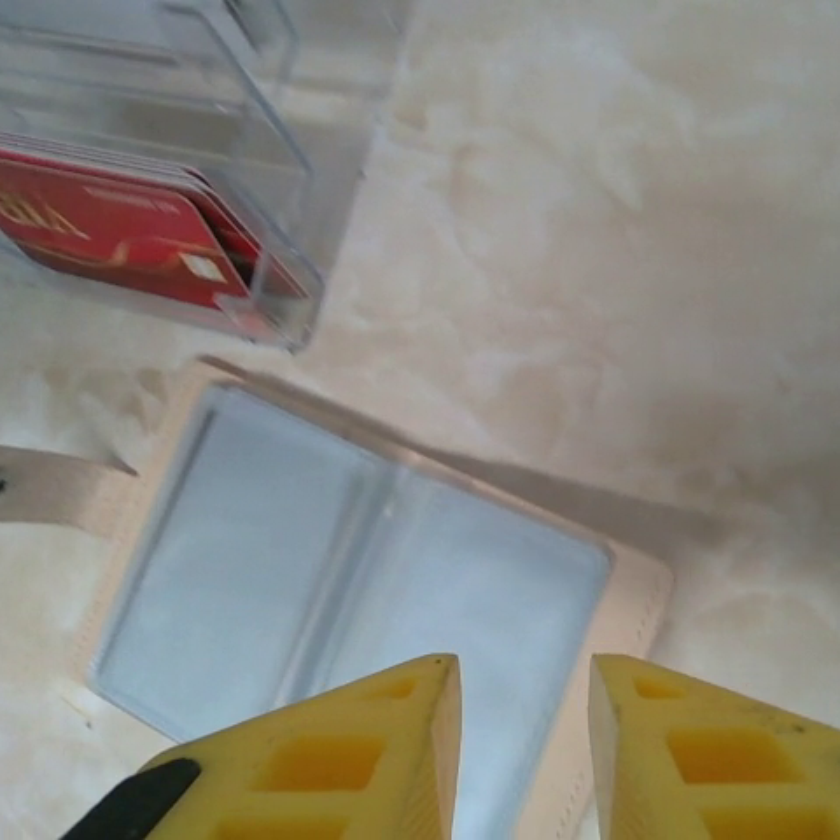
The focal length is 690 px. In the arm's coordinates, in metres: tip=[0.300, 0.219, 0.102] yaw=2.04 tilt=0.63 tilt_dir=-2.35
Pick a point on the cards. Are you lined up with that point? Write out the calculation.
Cards: pixel (111, 224)
Going straight down, the gripper lands at: (600, 611)
Gap right in the image ≈ -0.123 m
Gap up in the image ≈ 0.100 m
Image right, in the arm's axes = (cos(yaw), sin(yaw)) = (cos(2.04), sin(2.04)) = (-0.452, 0.892)
Image up, in the arm's axes = (-sin(yaw), cos(yaw)) = (-0.892, -0.452)
Move = gap right × image right + gap up × image up = -0.123 × (-0.452, 0.892) + 0.100 × (-0.892, -0.452) = (-0.034, -0.155) m
New position = tip + move = (0.300, 0.219) + (-0.034, -0.155) = (0.266, 0.064) m
Distance to move = √((-0.034)² + (-0.155)²) = 0.159 m
Lined up (within 0.02 m)? 0.159 ≥ 0.02, so no
